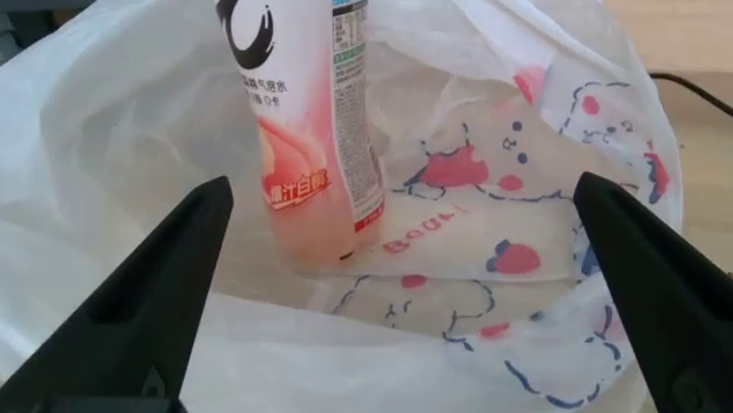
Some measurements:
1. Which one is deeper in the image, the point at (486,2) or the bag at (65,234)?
point at (486,2)
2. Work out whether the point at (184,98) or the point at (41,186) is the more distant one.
point at (184,98)
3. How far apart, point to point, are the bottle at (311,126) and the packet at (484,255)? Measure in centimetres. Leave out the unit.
12
